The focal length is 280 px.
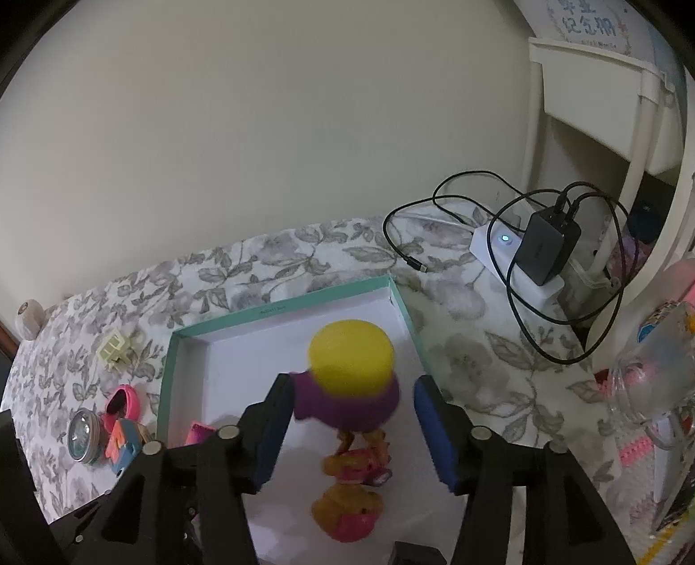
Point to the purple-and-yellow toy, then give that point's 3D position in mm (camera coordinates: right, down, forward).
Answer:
(347, 381), at (0, 41, 110)

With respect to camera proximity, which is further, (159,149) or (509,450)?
(159,149)

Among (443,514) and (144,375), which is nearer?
(443,514)

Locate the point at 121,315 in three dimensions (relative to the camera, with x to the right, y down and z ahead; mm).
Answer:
(-352, 41, 317)

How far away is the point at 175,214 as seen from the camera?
0.372 metres

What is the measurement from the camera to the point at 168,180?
33.3 cm

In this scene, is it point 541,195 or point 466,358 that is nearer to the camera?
point 466,358

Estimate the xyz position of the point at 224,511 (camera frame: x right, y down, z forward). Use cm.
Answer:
(-2.8, 5.0, 4.1)

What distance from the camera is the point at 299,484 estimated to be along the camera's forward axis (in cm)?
15.3

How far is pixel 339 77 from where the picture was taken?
274 millimetres

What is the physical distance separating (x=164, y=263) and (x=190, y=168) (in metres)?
0.162

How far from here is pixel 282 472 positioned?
160 mm

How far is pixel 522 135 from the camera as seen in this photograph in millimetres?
316

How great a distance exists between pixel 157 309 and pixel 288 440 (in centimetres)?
26.5

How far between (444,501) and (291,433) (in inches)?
4.86

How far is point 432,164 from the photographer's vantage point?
0.362 metres

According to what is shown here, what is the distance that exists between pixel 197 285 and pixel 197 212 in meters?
0.130

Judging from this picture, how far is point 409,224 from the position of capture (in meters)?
0.345
